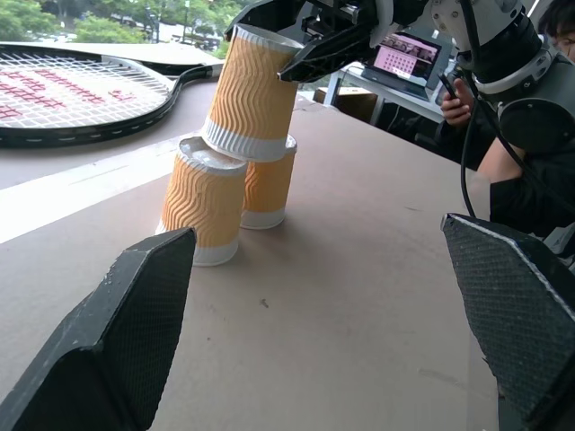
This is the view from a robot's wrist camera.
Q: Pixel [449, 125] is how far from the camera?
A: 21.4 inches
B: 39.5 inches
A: B: 39.5 inches
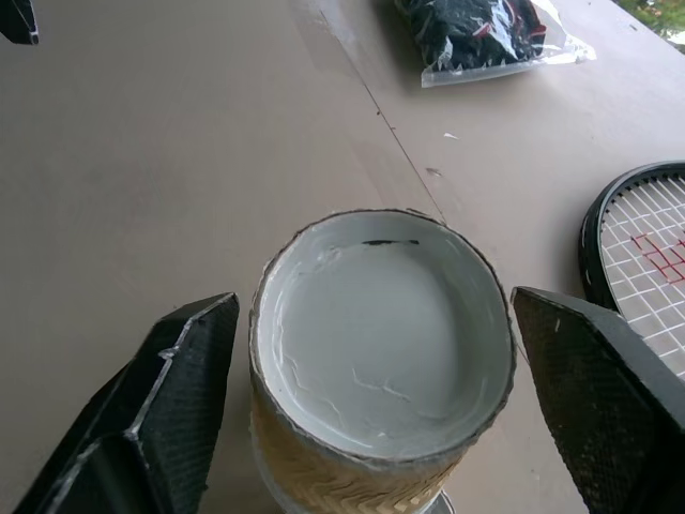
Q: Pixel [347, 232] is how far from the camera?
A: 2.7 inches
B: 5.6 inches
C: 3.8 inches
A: C: 3.8 inches
